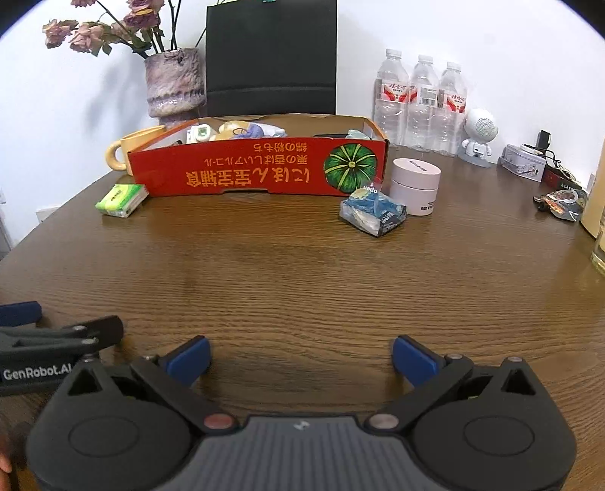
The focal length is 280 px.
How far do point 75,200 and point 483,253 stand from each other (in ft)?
2.004

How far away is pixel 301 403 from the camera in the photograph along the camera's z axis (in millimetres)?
129

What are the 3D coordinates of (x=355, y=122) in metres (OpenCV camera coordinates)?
(0.092, -0.266, 0.446)

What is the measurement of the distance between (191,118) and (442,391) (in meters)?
0.634

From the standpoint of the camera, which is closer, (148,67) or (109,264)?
(109,264)

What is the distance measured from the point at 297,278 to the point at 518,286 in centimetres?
19.4

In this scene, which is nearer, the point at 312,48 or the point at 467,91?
the point at 312,48

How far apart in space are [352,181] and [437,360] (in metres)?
0.247

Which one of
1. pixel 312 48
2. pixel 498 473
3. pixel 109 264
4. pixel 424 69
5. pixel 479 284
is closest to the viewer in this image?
pixel 498 473

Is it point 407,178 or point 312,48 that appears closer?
point 407,178

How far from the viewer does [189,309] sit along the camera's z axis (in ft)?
0.584

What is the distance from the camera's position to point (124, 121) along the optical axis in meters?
0.577

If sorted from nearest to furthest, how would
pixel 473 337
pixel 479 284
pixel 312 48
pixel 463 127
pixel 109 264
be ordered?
pixel 473 337, pixel 479 284, pixel 109 264, pixel 312 48, pixel 463 127

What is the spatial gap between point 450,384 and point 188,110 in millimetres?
615

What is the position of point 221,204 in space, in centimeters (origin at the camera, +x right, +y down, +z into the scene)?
(-9.3, -7.7, 30.4)

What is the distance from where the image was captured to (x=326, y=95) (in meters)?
0.428

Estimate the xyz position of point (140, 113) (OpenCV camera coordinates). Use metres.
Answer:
(-0.431, -0.420, 0.566)

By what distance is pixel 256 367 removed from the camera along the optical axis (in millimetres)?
146

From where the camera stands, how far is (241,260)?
0.722 ft

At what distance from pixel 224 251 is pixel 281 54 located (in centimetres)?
40.2

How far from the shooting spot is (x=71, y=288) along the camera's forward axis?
191mm

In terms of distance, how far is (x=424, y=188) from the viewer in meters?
0.262

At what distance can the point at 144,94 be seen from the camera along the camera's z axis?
1.744ft
